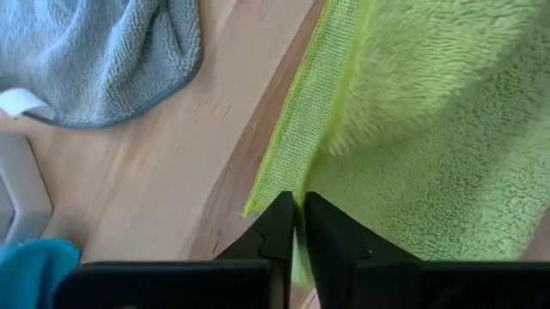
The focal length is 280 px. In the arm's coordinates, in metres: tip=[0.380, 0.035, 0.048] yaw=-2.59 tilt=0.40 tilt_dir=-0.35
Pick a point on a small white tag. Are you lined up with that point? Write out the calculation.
Small white tag: at (20, 102)
Spot straight below the gripper: (317, 187)
Error right in the image ≈ -0.211 m
Error up in the image ≈ 0.056 m
Image right, in the arm's axes = (cos(yaw), sin(yaw)) = (cos(-2.59), sin(-2.59)) = (-0.852, -0.524)
Image up, in the arm's axes = (-sin(yaw), cos(yaw)) = (0.524, -0.852)
Move = error right * image right + error up * image up = -0.211 * (-0.852, -0.524) + 0.056 * (0.524, -0.852) = (0.209, 0.063) m
Target = tip + move = (0.380, 0.035) + (0.209, 0.063) = (0.589, 0.098) m
Distance to move = sqrt(0.209^2 + 0.063^2) = 0.218 m
Lined up (within 0.02 m)? 0.218 >= 0.02, so no
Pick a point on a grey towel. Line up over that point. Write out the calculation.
Grey towel: at (101, 55)
Spot straight below the gripper: (317, 187)
Error right in the image ≈ -0.142 m
Error up in the image ≈ 0.085 m
Image right, in the arm's axes = (cos(yaw), sin(yaw)) = (cos(-2.59), sin(-2.59)) = (-0.852, -0.524)
Image up, in the arm's axes = (-sin(yaw), cos(yaw)) = (0.524, -0.852)
Move = error right * image right + error up * image up = -0.142 * (-0.852, -0.524) + 0.085 * (0.524, -0.852) = (0.166, 0.002) m
Target = tip + move = (0.380, 0.035) + (0.166, 0.002) = (0.546, 0.037) m
Distance to move = sqrt(0.166^2 + 0.002^2) = 0.166 m
Lined up before moving (within 0.02 m)? 0.166 >= 0.02, so no
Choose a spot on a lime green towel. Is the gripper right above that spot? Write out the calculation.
Lime green towel: at (411, 136)
Spot straight below the gripper: (317, 187)
Error right in the image ≈ 0.049 m
Error up in the image ≈ 0.028 m
Image right, in the arm's axes = (cos(yaw), sin(yaw)) = (cos(-2.59), sin(-2.59)) = (-0.852, -0.524)
Image up, in the arm's axes = (-sin(yaw), cos(yaw)) = (0.524, -0.852)
Move = error right * image right + error up * image up = 0.049 * (-0.852, -0.524) + 0.028 * (0.524, -0.852) = (-0.027, -0.050) m
Target = tip + move = (0.380, 0.035) + (-0.027, -0.050) = (0.353, -0.015) m
Distance to move = sqrt((-0.027)^2 + (-0.050)^2) = 0.057 m
Lined up (within 0.02 m)? 0.057 >= 0.02, so no
